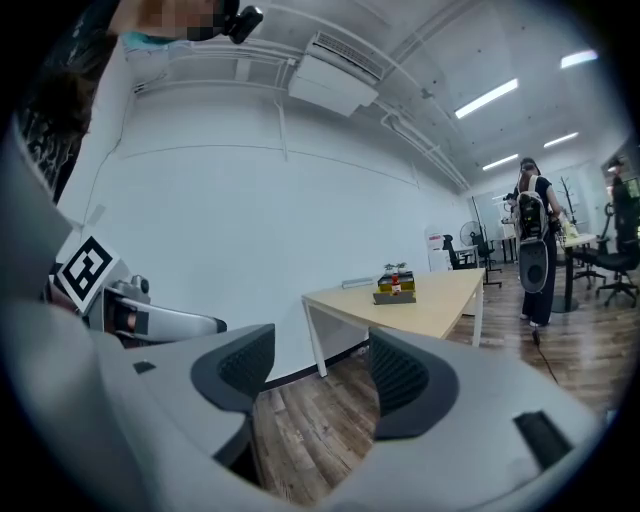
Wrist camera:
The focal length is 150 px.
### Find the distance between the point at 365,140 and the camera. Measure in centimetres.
~205.9 centimetres

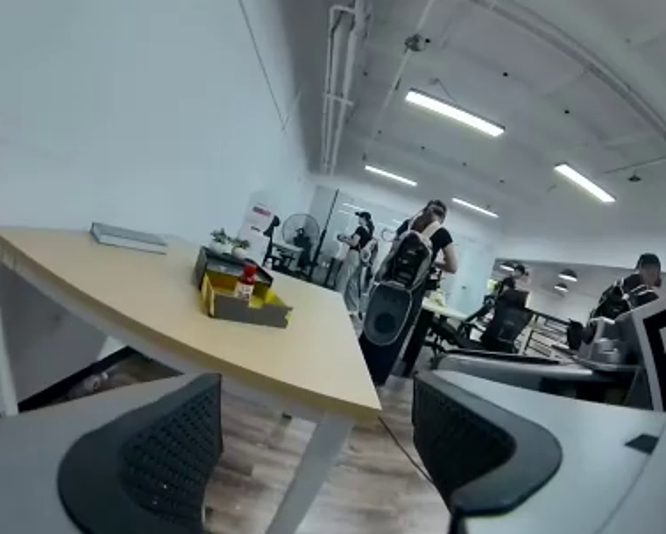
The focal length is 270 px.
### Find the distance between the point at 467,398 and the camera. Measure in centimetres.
~6.9 centimetres

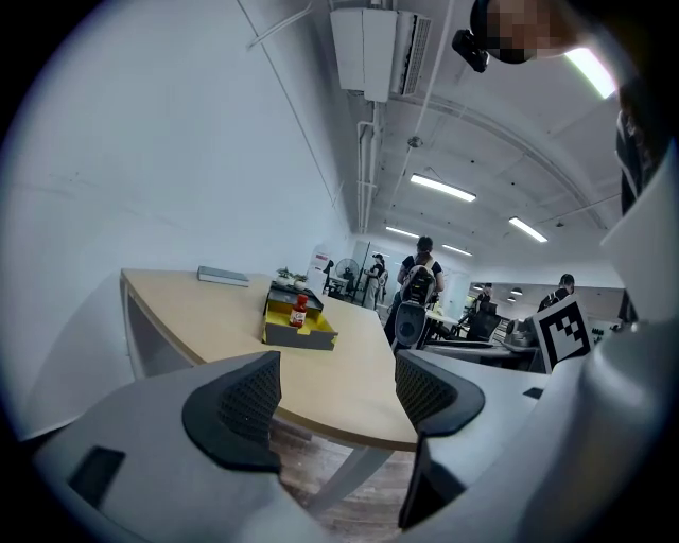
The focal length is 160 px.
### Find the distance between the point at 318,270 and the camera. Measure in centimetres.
~279.6 centimetres

